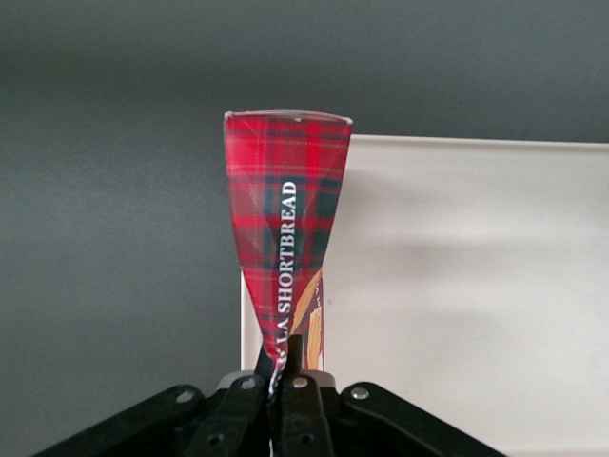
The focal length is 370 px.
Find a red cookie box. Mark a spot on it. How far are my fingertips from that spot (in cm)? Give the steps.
Where the fingertips would meet: pixel (279, 351), depth ≈ 16.3 cm
Red cookie box: pixel (286, 228), depth ≈ 11.3 cm
Ahead = object depth - fingertip depth = 11.3 - 16.3 = -5.0 cm
Right of the fingertips ≈ 0.6 cm
Down from the fingertips ≈ -5.4 cm
Straight-line distance = √(ahead² + right² + down²) = √((-5.0)² + 0.6² + (-5.4)²) = 7.4 cm
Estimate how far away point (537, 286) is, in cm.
30.6
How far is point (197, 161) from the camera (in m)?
0.281
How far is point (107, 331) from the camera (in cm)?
28.6
